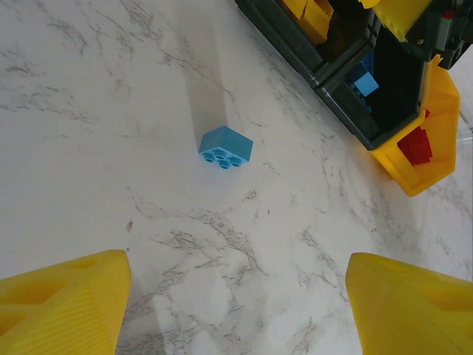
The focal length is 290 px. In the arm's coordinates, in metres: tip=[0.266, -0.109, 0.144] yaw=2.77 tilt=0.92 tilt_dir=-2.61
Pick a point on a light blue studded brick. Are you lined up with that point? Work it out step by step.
Light blue studded brick: at (225, 146)
Going straight down, the gripper lands at: (117, 241)
Offset right in the picture: about 0.066 m
Offset up in the picture: about 0.073 m
Picture right, in the arm's axes = (cos(yaw), sin(yaw)) = (cos(2.77), sin(2.77)) = (-0.932, 0.363)
Picture up, in the arm's axes = (-sin(yaw), cos(yaw)) = (-0.363, -0.932)
Move = offset right * picture right + offset up * picture up = 0.066 * (-0.932, 0.363) + 0.073 * (-0.363, -0.932) = (-0.088, -0.044) m
Target = tip + move = (0.266, -0.109) + (-0.088, -0.044) = (0.178, -0.153) m
Distance to move = sqrt((-0.088)^2 + (-0.044)^2) = 0.098 m
Lined up (within 0.02 m)? 0.098 >= 0.02, so no
